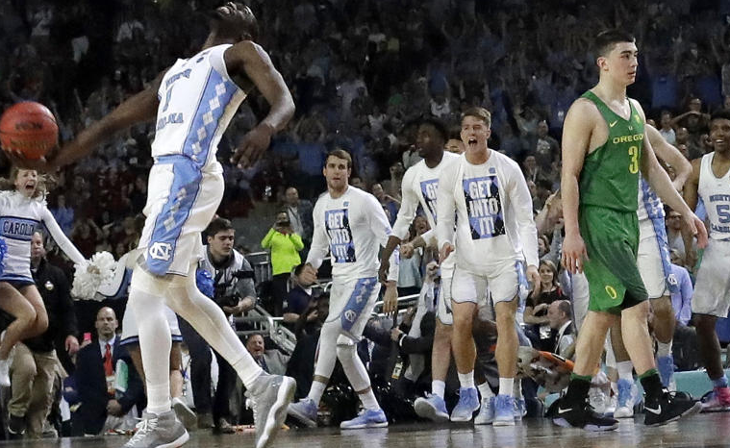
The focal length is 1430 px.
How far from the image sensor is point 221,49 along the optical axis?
7.15 meters

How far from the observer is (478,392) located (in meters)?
12.0

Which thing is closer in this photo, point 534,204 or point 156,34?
point 534,204

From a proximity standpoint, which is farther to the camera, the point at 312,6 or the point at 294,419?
the point at 312,6

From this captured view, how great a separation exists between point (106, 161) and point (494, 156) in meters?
12.4

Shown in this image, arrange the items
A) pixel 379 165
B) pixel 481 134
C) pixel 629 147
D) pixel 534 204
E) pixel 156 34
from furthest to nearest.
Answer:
pixel 156 34 → pixel 379 165 → pixel 534 204 → pixel 481 134 → pixel 629 147

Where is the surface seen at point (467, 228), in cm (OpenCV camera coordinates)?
(78, 3, 1079)

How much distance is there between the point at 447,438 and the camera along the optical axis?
8.39 m

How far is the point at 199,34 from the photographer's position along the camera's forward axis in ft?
82.5

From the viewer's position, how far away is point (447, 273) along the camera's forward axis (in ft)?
37.3

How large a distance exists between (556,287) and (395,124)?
858 cm

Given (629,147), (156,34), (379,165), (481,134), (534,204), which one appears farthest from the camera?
(156,34)

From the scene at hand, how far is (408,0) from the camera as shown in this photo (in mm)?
25152

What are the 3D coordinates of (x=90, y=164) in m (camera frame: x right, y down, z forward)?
(-4.23, -0.91, 22.10)

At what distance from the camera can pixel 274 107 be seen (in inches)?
267

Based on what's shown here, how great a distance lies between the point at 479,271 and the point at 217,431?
270 centimetres

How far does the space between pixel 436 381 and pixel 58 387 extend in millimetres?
4382

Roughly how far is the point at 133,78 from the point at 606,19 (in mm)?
7947

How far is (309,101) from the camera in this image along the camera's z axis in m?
23.1

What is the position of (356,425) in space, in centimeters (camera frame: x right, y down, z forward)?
(-7, 164, 1163)

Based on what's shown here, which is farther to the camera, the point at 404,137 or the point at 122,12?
the point at 122,12

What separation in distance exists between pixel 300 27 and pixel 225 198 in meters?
5.07

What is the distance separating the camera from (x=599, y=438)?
737 cm
